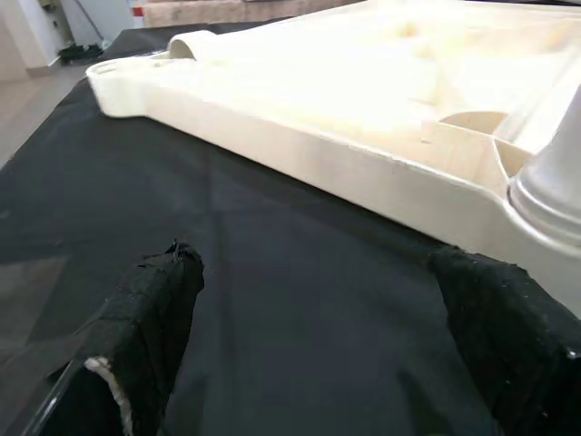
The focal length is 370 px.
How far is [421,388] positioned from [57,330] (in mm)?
145

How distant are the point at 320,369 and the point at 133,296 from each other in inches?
3.51

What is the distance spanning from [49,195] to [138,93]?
10.5cm

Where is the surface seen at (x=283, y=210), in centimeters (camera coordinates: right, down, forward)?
(-0.6, -0.5, 21.2)

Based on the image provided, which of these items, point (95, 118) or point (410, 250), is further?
point (95, 118)

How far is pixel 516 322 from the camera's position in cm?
6.7

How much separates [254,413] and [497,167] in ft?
0.459

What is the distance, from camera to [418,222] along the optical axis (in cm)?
18.4

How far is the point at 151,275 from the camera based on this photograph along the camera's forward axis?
7.8 cm

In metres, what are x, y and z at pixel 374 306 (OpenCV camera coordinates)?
(0.035, 0.038, 0.160)

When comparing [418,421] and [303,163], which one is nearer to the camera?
[418,421]

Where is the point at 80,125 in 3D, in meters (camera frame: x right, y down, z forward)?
(-0.177, -0.078, 0.306)

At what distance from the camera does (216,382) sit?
5.27 inches

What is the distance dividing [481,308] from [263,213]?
14.4cm

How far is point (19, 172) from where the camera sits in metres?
0.250

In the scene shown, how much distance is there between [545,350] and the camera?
61mm

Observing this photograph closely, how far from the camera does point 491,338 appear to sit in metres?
0.075

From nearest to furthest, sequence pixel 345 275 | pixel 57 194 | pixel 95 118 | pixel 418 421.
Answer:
1. pixel 418 421
2. pixel 345 275
3. pixel 57 194
4. pixel 95 118

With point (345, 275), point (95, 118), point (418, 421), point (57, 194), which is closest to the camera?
point (418, 421)

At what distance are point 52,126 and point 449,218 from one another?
0.313m

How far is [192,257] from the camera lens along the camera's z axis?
97 mm

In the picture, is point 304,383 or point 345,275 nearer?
point 304,383

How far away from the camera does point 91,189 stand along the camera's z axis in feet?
0.767
